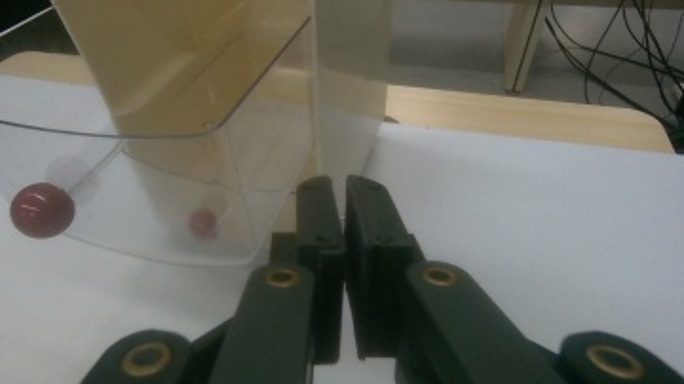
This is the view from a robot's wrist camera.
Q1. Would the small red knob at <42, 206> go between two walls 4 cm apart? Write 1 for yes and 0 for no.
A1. 1

